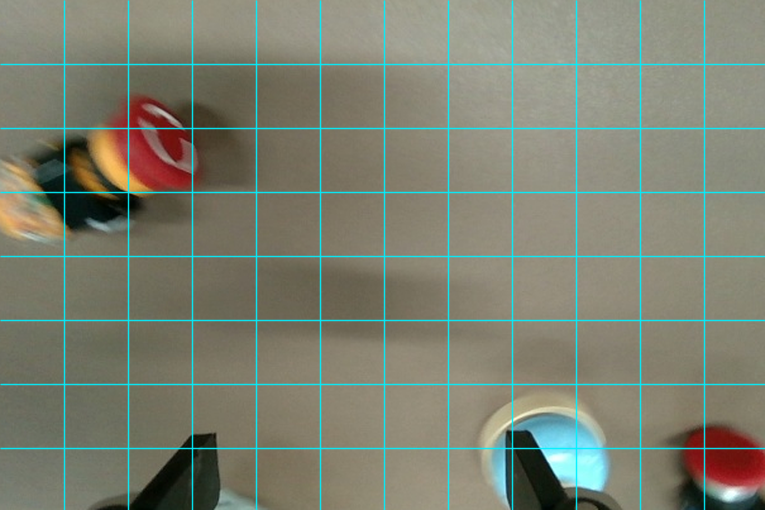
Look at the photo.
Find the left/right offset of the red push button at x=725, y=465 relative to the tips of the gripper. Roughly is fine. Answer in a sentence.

Laterally, the red push button at x=725, y=465 lies away from the gripper tips by 18cm right.

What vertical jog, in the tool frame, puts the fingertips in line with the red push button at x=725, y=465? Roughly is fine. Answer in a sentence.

In the tool frame, the up-or-down offset from the tool line to the red push button at x=725, y=465 is 5cm down.

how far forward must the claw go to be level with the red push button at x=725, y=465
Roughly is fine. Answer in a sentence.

Depth-wise, along the approach, the red push button at x=725, y=465 lies in front of the fingers by 8cm.

